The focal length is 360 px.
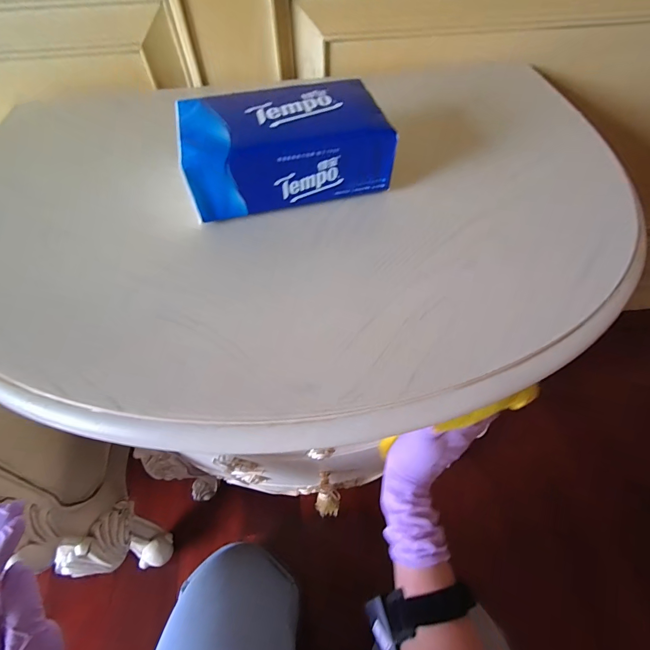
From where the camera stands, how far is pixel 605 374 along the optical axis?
1.116m

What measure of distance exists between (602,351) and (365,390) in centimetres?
125.7

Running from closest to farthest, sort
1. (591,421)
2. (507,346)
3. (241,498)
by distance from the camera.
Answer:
(507,346)
(241,498)
(591,421)

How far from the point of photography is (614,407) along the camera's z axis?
3.557ft

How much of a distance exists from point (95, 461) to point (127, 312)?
0.439 meters

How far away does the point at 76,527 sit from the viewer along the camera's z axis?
0.497 metres

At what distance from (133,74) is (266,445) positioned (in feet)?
1.548

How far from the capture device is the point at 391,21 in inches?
16.95

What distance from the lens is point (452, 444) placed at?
1.165ft

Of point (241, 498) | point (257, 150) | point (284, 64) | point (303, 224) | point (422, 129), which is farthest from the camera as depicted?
point (241, 498)

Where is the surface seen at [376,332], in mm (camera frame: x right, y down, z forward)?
(34, 5, 237)

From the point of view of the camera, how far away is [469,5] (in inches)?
16.66

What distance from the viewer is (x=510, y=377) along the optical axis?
0.223 metres

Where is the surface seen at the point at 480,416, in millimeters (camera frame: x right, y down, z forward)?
(153, 90, 349)

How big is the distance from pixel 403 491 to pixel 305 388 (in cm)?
20.4

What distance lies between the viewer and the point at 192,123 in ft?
0.890

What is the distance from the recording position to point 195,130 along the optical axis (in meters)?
0.266

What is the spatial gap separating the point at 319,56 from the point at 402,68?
0.110 m

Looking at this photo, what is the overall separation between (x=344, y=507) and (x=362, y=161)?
847 mm

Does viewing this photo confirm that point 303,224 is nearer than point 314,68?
Yes

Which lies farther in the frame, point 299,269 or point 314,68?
point 314,68

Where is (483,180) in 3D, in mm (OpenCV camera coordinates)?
(145, -132, 326)

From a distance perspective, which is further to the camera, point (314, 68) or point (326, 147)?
point (314, 68)
